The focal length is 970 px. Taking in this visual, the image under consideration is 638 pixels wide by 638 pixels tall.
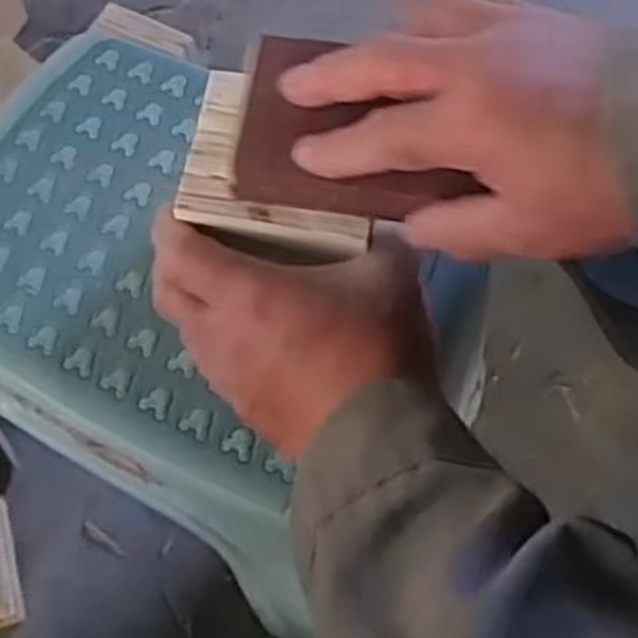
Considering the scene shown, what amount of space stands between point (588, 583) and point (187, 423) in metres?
0.24

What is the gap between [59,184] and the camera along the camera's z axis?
21.98 inches

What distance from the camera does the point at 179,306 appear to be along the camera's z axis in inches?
17.94

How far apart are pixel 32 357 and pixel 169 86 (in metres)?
0.18

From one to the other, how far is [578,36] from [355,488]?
0.19m

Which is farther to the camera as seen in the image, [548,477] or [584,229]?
[548,477]

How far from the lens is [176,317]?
46.1 centimetres

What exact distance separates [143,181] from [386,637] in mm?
318

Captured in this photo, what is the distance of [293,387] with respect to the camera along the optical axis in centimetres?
42.5

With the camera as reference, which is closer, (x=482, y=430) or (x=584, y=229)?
(x=584, y=229)

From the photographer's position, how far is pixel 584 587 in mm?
311

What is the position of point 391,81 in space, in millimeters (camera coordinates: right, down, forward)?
(29, -95, 383)

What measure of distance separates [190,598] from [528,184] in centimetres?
52.4

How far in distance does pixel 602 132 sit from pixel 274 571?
0.33 meters

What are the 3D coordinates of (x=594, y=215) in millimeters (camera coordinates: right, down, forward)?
(98, -38, 355)

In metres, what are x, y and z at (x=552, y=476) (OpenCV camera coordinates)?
(0.184, 0.120, 0.818)

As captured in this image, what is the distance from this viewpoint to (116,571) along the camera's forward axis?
787 mm

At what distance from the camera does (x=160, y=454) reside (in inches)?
19.97

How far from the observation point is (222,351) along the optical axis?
0.45m

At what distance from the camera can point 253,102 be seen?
0.42 meters
